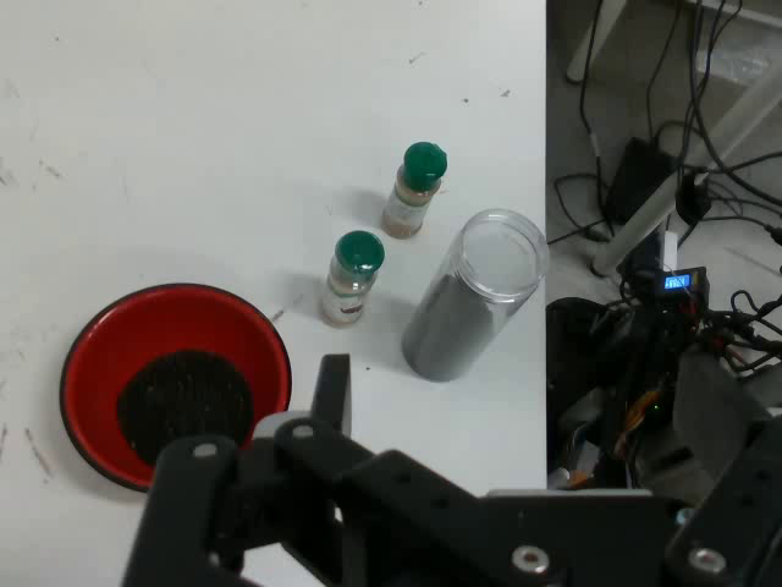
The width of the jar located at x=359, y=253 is 3.5cm.
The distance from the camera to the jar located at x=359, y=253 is 54.7cm.
